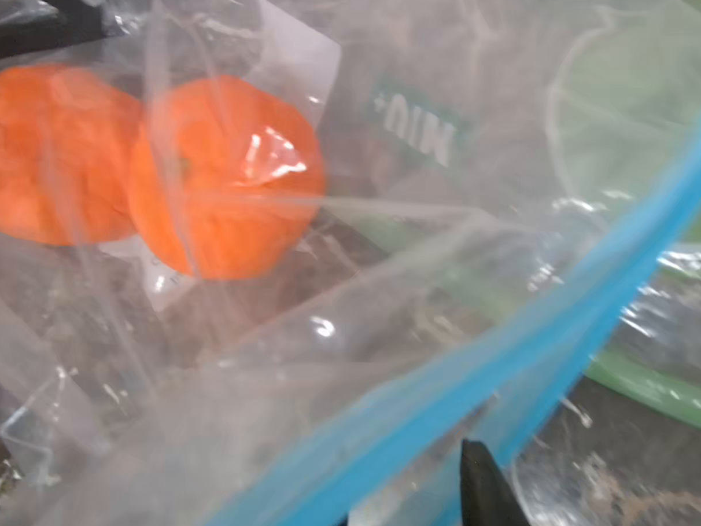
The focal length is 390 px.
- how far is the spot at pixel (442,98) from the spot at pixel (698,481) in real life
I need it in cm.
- 17.7 cm
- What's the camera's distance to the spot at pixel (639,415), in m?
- 0.145 m
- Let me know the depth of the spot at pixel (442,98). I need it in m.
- 0.160 m
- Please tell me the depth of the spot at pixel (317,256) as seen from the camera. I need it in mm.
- 169 mm
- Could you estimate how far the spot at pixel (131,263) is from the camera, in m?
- 0.188 m
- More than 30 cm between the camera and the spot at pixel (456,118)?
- nope
